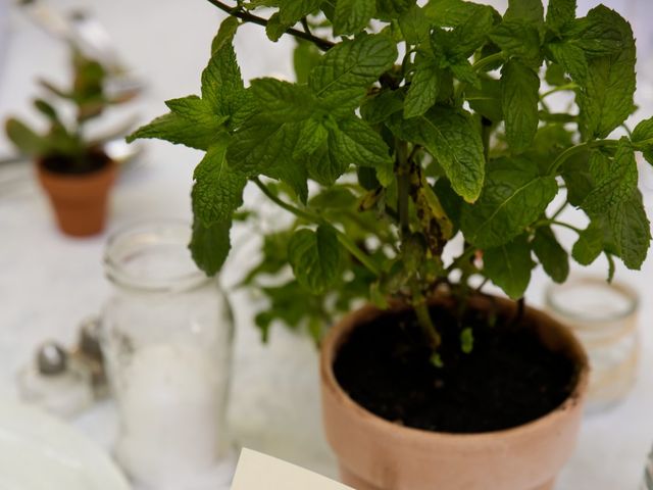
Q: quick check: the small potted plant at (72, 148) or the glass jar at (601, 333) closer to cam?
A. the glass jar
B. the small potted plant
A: A
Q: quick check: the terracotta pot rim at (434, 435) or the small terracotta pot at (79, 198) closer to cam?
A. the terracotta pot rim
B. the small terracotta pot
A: A
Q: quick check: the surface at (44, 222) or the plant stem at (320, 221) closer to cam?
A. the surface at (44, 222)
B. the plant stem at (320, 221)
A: B
